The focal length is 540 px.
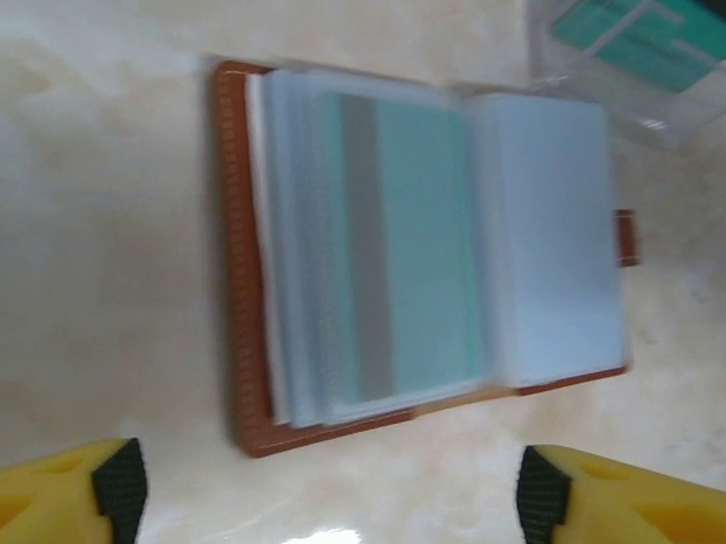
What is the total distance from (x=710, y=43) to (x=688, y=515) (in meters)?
0.23

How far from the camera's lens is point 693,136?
0.29 m

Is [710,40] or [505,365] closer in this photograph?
[505,365]

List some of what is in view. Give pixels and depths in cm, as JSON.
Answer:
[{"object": "plastic sleeves", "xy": [548, 241], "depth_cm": 19.0}, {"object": "teal card", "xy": [412, 241], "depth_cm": 15.9}]

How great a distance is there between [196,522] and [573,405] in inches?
5.98

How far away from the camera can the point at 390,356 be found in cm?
15.2

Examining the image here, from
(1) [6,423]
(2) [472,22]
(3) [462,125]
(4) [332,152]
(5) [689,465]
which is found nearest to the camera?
(1) [6,423]

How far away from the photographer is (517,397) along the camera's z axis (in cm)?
19.9

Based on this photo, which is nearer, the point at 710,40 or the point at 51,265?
the point at 51,265

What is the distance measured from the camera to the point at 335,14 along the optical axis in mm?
167

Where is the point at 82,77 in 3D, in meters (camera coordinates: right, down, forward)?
(-0.067, -0.047, 0.124)

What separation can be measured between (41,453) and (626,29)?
8.78 inches

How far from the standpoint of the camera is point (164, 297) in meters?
0.13

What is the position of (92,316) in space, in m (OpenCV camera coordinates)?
(-0.063, 0.010, 0.121)

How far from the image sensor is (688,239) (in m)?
0.28

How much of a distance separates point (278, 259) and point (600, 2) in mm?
163

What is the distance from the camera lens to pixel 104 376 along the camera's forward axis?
0.398ft

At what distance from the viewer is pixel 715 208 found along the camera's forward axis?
29.8cm
